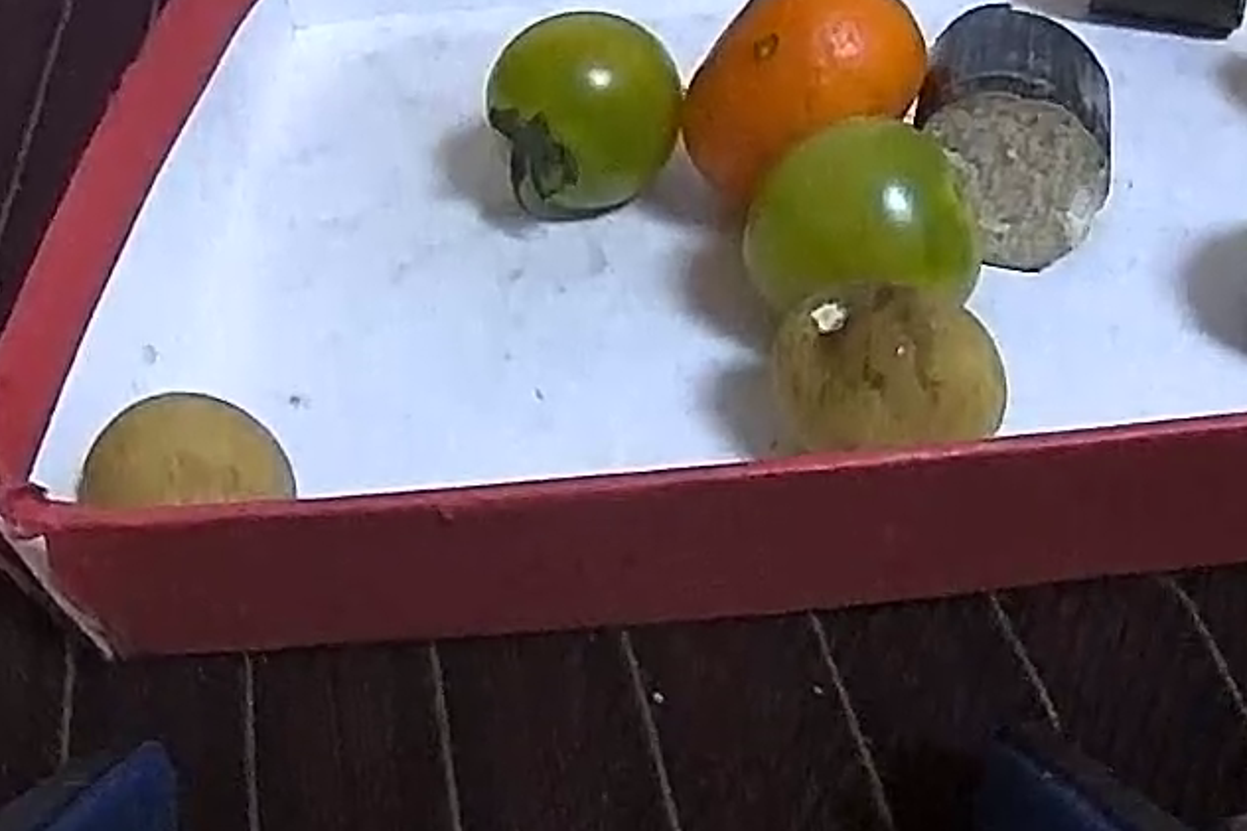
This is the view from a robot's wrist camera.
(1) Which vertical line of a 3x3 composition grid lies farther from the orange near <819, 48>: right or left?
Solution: left
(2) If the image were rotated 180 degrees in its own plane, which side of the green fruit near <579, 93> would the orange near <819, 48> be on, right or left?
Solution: left
